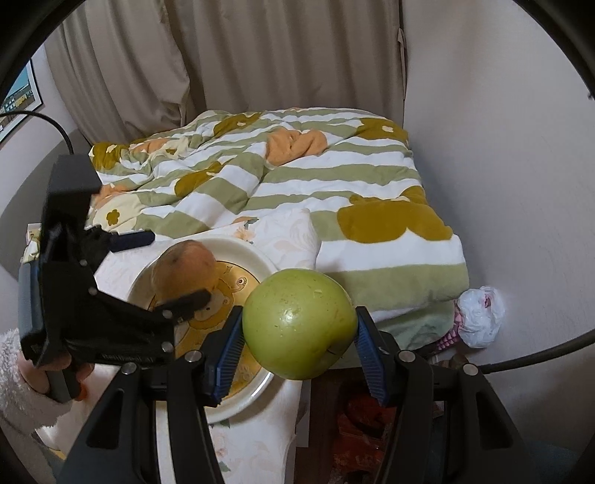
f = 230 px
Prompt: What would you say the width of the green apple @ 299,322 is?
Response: 5.1cm

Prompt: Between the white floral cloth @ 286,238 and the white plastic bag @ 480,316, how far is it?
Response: 51.8cm

